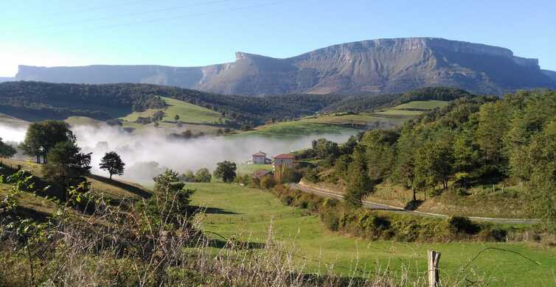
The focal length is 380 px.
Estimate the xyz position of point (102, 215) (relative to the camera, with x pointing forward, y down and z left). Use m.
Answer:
(5.18, 0.98, 2.38)

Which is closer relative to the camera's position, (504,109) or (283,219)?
(283,219)

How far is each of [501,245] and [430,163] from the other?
1986cm

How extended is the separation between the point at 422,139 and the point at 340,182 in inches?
608

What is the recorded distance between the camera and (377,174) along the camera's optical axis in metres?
60.0

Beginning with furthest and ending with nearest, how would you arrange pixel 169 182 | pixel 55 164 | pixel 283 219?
pixel 283 219 → pixel 55 164 → pixel 169 182

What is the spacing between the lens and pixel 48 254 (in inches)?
222

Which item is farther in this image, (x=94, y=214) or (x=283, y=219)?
(x=283, y=219)

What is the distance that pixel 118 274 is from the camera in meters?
5.01

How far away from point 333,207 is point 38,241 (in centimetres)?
4430

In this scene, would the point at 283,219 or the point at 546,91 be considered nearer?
the point at 283,219

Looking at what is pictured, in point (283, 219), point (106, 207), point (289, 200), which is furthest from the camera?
point (289, 200)

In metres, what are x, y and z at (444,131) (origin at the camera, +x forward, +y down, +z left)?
(61.06, -1.94, -26.50)

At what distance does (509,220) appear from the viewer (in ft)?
117

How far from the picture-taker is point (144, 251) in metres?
5.18

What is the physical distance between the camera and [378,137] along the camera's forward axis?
3041 inches

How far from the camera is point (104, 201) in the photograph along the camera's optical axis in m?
5.33

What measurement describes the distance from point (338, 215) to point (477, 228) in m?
13.8

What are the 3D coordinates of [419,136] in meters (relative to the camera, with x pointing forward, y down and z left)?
(66.06, -1.21, -24.48)

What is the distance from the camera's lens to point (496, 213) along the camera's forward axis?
38.2 metres

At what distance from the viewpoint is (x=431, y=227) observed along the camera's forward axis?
33188 millimetres

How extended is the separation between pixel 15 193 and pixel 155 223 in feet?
6.57

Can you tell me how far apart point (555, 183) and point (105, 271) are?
3485 centimetres
